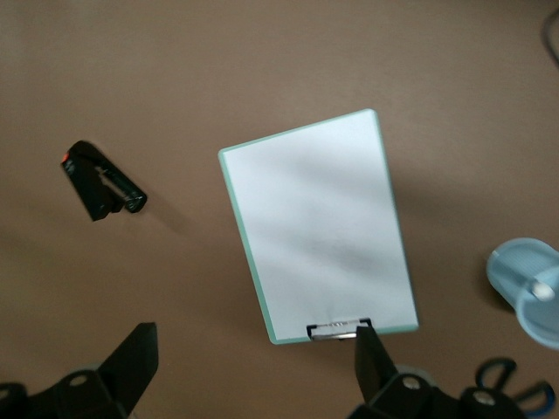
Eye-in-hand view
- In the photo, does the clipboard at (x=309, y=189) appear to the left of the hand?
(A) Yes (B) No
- B
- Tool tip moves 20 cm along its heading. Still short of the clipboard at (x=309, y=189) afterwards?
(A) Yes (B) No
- A
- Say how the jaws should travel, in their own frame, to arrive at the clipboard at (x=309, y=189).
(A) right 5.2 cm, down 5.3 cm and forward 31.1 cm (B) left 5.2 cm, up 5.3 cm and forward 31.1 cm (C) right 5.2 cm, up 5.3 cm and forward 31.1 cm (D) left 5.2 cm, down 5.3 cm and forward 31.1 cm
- C
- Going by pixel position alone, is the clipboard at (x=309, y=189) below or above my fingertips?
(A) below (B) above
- B
